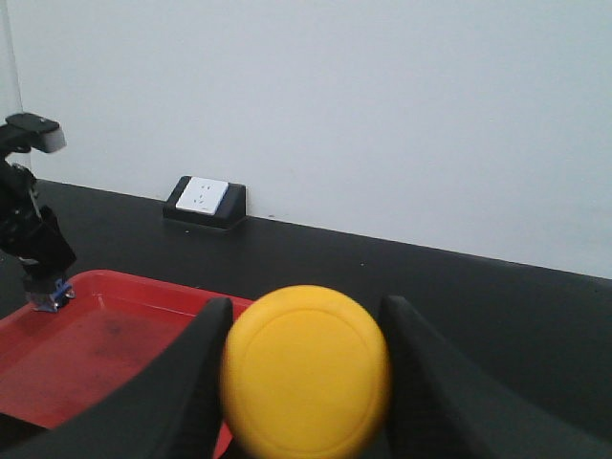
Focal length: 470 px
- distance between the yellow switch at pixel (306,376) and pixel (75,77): 112.1cm
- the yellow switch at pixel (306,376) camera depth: 9.8cm
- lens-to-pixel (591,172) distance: 79.4cm
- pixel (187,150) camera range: 102.0cm
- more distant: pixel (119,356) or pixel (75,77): Pixel (75,77)
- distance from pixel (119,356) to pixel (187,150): 54.5cm
